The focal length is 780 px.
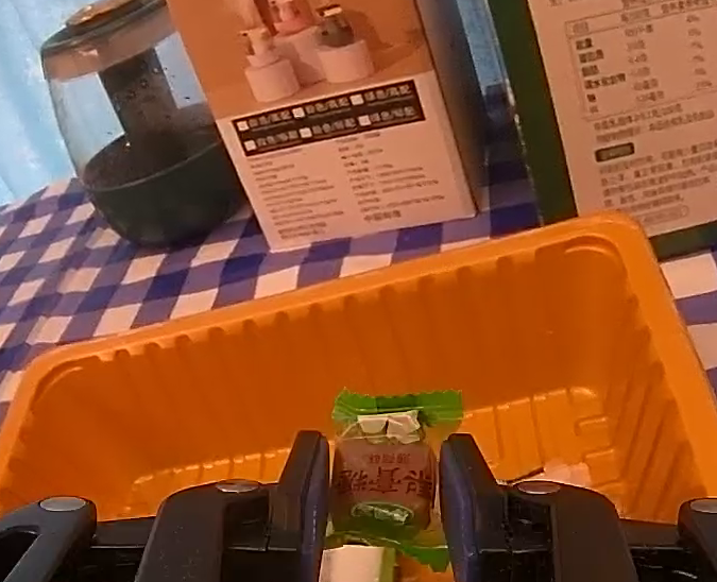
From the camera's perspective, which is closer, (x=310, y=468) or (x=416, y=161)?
(x=310, y=468)

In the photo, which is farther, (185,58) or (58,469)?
(185,58)

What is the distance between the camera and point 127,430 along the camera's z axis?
35.6 cm

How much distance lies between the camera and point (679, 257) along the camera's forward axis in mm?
370

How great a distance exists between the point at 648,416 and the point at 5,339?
437 millimetres

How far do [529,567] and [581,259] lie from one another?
220 mm

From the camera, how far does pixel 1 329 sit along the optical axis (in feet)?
1.751

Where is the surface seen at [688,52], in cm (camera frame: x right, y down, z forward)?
(14.1, -10.1, 30.9)

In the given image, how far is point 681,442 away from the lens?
22.0 cm

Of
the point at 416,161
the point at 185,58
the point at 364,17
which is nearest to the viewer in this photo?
the point at 364,17

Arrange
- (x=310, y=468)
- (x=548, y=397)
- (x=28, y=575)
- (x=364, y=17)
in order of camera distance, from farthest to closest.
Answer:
(x=364, y=17)
(x=548, y=397)
(x=310, y=468)
(x=28, y=575)

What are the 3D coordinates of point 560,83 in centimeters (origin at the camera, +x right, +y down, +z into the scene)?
(8.6, -8.8, 32.4)

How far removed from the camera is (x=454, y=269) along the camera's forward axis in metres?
0.306

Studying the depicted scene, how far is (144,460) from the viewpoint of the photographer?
0.363m

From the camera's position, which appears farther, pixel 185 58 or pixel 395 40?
pixel 185 58

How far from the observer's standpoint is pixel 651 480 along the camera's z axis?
250 mm

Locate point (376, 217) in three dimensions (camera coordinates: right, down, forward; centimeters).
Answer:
(1.1, -4.4, 47.5)

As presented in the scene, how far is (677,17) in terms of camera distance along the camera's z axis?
301 millimetres

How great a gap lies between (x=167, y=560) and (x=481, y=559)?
38mm

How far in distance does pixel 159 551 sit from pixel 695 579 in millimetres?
59

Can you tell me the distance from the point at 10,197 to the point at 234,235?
704mm

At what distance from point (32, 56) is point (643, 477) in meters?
0.909

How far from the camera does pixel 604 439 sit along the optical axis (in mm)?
299
